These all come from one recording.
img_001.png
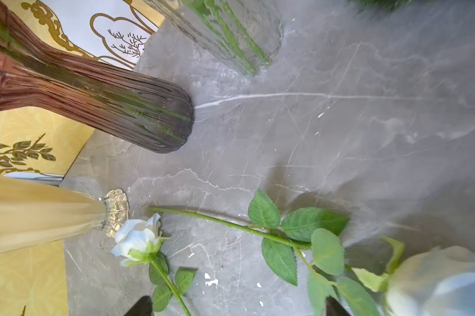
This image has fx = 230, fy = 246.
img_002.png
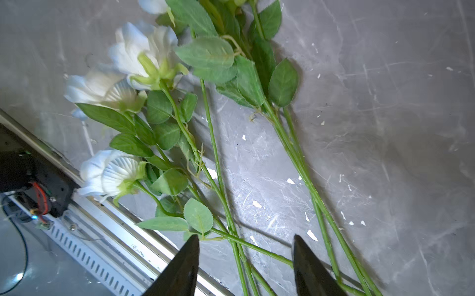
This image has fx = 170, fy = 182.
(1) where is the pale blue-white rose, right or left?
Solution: Left
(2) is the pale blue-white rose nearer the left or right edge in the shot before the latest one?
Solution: Left
